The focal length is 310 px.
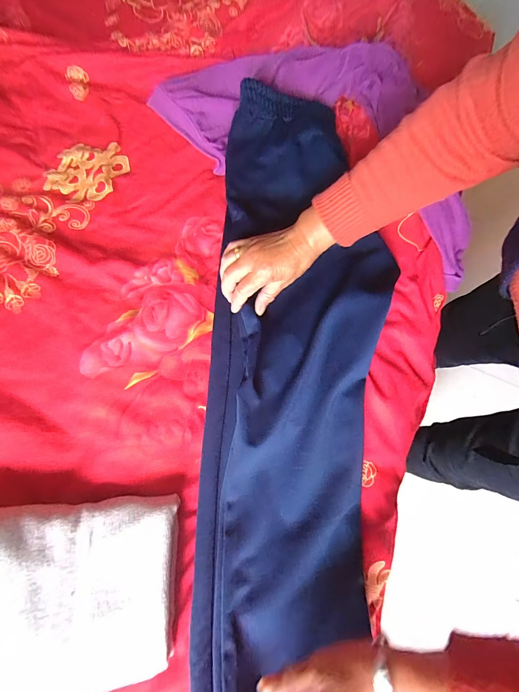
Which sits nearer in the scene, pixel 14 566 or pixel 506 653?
pixel 506 653

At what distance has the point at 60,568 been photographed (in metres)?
0.321

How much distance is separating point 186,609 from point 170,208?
1.708 feet

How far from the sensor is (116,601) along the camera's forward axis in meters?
0.319

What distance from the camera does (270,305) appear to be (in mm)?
420

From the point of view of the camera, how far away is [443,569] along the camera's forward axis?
968 mm

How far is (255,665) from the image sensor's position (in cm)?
32.4

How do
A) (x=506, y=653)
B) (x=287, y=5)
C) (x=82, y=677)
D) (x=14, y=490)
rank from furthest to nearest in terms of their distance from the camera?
(x=287, y=5)
(x=14, y=490)
(x=82, y=677)
(x=506, y=653)

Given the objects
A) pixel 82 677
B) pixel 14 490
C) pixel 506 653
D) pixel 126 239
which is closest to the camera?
pixel 506 653

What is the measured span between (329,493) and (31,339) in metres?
0.433

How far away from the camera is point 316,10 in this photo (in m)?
0.575

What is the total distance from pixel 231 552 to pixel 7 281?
18.33 inches

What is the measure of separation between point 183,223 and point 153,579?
1.477ft

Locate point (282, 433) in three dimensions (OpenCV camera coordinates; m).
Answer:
(0.027, 0.102, 0.381)

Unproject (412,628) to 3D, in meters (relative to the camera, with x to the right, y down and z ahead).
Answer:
(0.404, 0.735, 0.872)

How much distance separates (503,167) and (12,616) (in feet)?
2.043

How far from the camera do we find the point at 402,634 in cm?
86.0

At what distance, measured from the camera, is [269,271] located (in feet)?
1.208

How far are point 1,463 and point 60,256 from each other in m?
0.277

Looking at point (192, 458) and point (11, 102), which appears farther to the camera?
point (11, 102)

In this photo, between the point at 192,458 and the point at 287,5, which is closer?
the point at 192,458

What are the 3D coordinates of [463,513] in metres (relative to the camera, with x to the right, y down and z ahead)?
(0.666, 0.536, 1.049)

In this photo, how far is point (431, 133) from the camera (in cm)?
27.7
